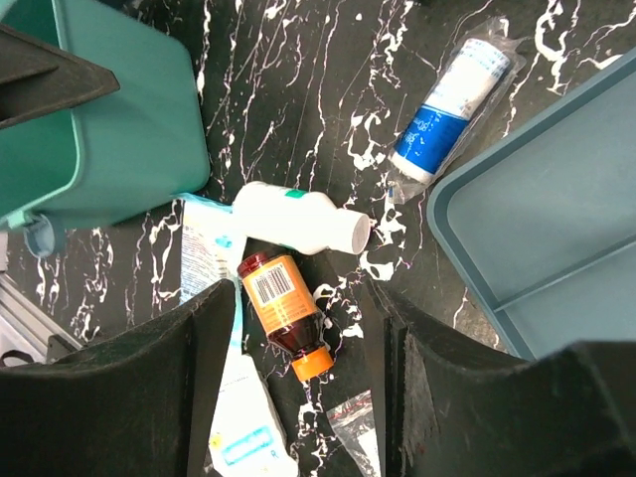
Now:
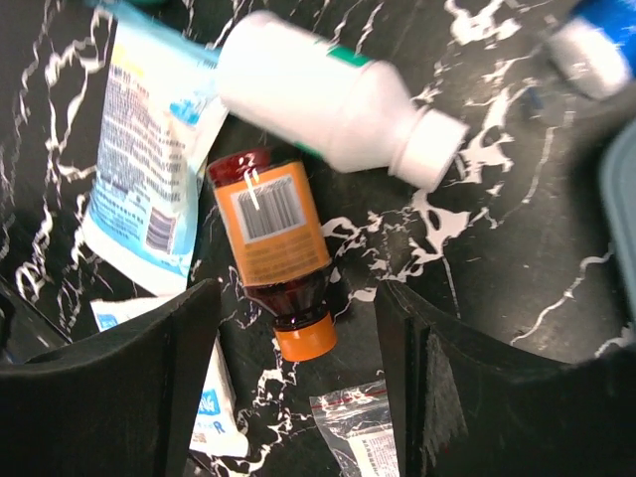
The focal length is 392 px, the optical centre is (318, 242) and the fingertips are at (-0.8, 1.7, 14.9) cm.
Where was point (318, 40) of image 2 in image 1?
[281, 188]
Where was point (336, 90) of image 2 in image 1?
[291, 212]
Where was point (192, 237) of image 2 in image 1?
[240, 317]
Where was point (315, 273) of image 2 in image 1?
[306, 318]
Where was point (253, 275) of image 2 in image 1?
[269, 325]
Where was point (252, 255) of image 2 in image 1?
[267, 313]
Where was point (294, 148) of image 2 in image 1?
[284, 248]
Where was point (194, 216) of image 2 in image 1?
[239, 304]
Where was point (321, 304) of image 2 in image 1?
[319, 341]
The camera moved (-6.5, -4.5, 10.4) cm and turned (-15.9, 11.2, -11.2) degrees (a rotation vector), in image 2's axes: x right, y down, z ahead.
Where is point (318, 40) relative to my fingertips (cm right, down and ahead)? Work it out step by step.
Match in image 1: (281, 188)
Lens distortion: small
Without the rotation = (281, 188) rotated by (15.9, -11.2, 11.2) degrees = (219, 50)
Shift in x = 219 - 318 = -99 px
Pixels from centre = 219 - 318 = -99 px
Depth = (focal length · move right - pixels from centre · move ahead) / shift = (392 · (-6.5) - (-99) · 10.4) / (-99) = (-2548 - (-1029.6)) / (-99) = -1518.4 / (-99) = 15.3 cm
Right of the camera = (x - centre x) · depth / focal length = (318 - 318) · 15.3 / 392 = 0.0 cm
Down from the camera = (y - centre y) · depth / focal length = (40 - 242) · 15.3 / 392 = -7.9 cm
Offset = (right, down, depth) - fingertips = (0.0, -7.9, 15.3) - (-0.8, 1.7, 14.9) = (0.8, -9.6, 0.4) cm
Would the fingertips close on that exact spot? no
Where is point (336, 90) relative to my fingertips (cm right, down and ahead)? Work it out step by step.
Match in image 1: (291, 212)
Lens distortion: small
Without the rotation = (291, 212) rotated by (15.9, -11.2, 11.2) degrees = (226, 81)
Shift in x = 226 - 336 = -110 px
Pixels from centre = 226 - 318 = -92 px
Depth = (focal length · move right - pixels from centre · move ahead) / shift = (392 · (-6.5) - (-92) · 10.4) / (-110) = (-2548 - (-956.8)) / (-110) = -1591.2 / (-110) = 14.5 cm
Right of the camera = (x - centre x) · depth / focal length = (336 - 318) · 14.5 / 392 = 0.7 cm
Down from the camera = (y - centre y) · depth / focal length = (90 - 242) · 14.5 / 392 = -5.6 cm
Offset = (right, down, depth) - fingertips = (0.7, -5.6, 14.5) - (-0.8, 1.7, 14.9) = (1.5, -7.3, -0.4) cm
Would the fingertips close on that exact spot? no
